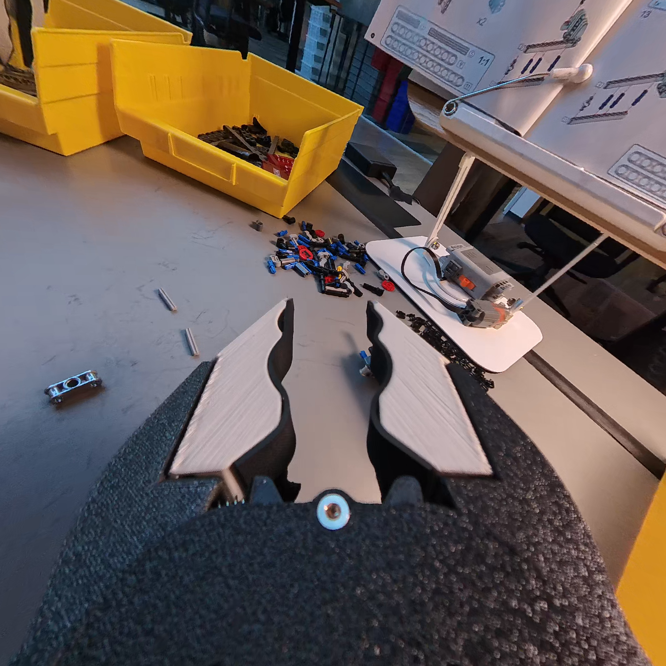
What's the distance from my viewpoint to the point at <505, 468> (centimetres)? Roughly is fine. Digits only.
6
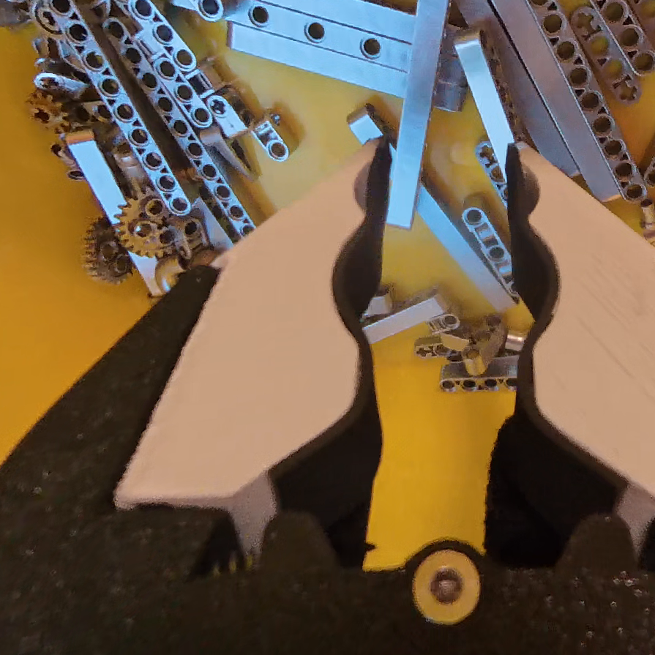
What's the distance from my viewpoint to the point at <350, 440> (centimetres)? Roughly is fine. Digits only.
7
